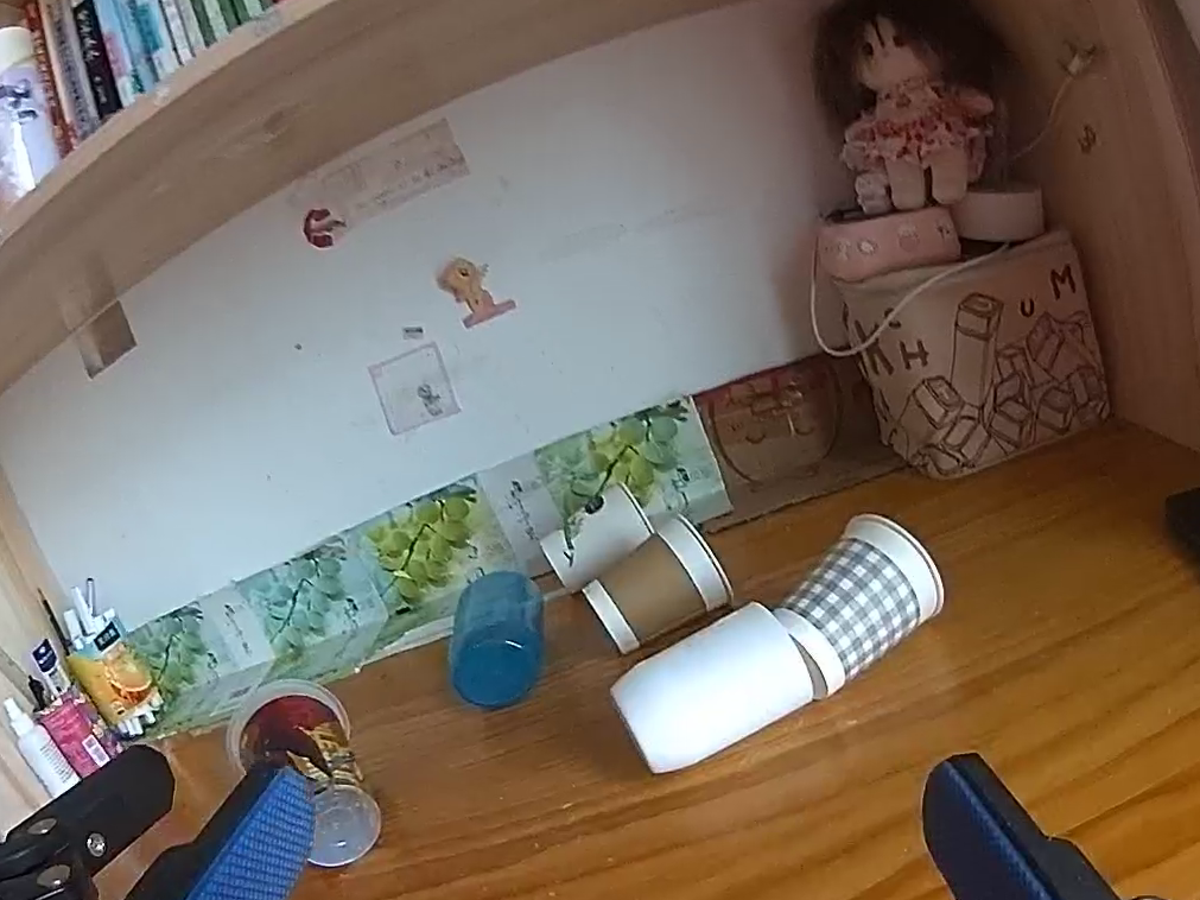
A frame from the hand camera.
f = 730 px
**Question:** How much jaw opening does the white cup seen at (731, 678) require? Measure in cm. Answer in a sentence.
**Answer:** The white cup seen at (731, 678) measures 5.6 cm across.

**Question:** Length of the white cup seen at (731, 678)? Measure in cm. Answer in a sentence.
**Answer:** The estimated length of the white cup seen at (731, 678) is 9.1 cm.

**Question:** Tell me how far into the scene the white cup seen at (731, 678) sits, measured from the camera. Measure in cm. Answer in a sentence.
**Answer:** From the viewpoint of this photo, the white cup seen at (731, 678) is 34.7 cm away.

